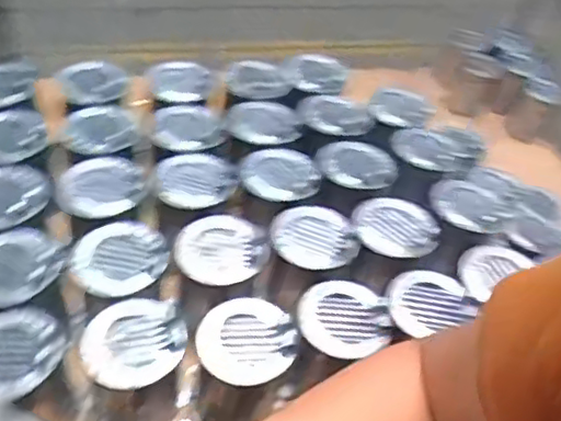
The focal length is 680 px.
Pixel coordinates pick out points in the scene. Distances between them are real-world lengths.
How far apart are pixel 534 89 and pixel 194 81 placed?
2.844 ft

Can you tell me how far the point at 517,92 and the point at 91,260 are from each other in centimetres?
105.4

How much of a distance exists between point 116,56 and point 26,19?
0.210 meters

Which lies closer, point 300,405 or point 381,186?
point 300,405

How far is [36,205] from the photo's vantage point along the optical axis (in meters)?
0.690

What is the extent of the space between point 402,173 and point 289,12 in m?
0.862

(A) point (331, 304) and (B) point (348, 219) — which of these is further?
(B) point (348, 219)

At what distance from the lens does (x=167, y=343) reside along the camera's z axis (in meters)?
0.611

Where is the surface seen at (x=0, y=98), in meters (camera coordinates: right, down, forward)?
(-0.333, -0.134, 0.798)

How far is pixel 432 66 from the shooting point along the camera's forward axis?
1.461 meters

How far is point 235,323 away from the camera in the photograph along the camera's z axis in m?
0.637

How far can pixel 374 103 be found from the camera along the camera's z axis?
89.9 cm

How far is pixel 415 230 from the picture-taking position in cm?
74.4

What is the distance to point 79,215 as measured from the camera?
0.715 m

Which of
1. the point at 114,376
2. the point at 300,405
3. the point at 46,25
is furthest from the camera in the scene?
the point at 46,25

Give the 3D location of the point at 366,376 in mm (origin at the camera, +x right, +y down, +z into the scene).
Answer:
(50, 96, 393)

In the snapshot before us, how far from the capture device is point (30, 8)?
1341mm

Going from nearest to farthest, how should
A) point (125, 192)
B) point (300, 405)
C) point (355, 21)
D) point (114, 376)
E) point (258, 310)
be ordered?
point (300, 405) < point (114, 376) < point (258, 310) < point (125, 192) < point (355, 21)

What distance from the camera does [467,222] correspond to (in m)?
0.765

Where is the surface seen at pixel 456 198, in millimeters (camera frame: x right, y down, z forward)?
(204, -13, 788)

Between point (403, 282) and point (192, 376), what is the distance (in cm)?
24.4

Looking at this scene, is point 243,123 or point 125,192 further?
point 243,123

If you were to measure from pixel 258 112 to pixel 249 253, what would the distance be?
0.231 metres
